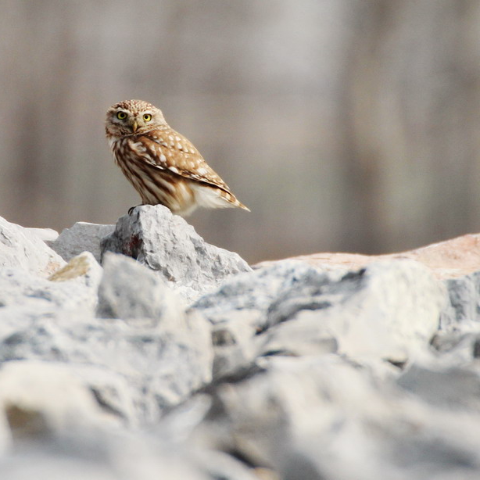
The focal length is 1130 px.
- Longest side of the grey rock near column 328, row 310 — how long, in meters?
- Around 0.262 m long.
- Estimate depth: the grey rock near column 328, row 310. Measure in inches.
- The camera is 47.1 in from the grey rock near column 328, row 310.
